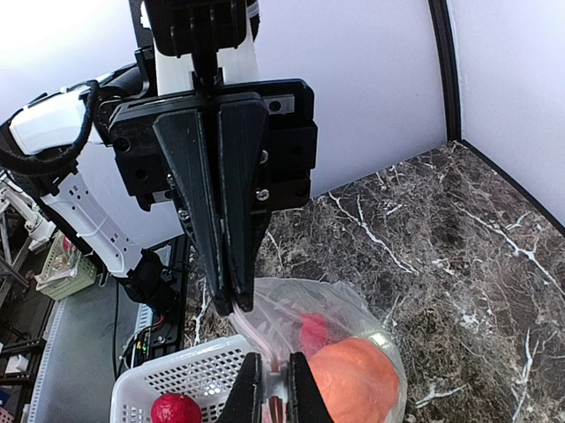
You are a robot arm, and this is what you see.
Prompt: am i right that the point at <237, 54> is further from camera than the point at <493, 374>
Return JSON.
Response: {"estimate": false}

Prompt: How far away does the point at <272, 252> sit from the point where this was shot? I need it in centimeters. Roughly is fine. Return JSON.
Response: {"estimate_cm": 60}

Prompt: How much distance separates the camera from the point at <27, 295>? I need it in centimeters. Roughly is fine. Return JSON.
Response: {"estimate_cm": 240}

